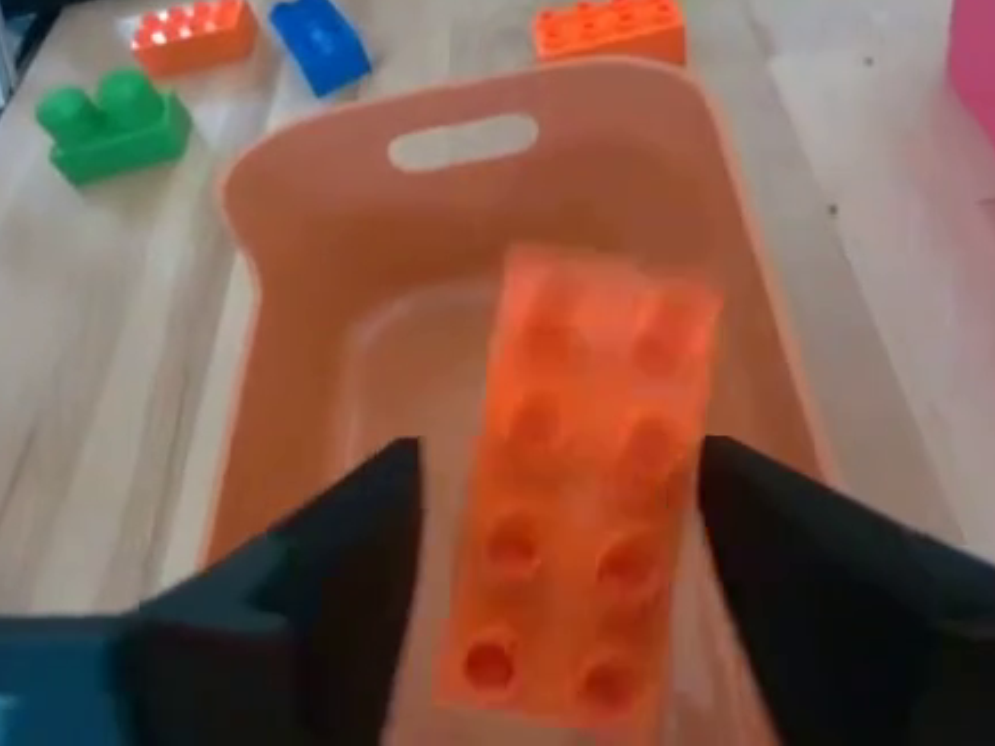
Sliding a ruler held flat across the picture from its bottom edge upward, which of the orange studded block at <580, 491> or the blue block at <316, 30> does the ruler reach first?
the orange studded block

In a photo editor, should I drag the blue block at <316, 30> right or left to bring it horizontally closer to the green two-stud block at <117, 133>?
left

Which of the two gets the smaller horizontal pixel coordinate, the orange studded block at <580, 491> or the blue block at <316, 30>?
the blue block

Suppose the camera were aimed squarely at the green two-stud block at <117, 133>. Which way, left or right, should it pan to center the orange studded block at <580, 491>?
right

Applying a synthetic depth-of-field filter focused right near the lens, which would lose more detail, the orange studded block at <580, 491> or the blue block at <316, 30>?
the blue block

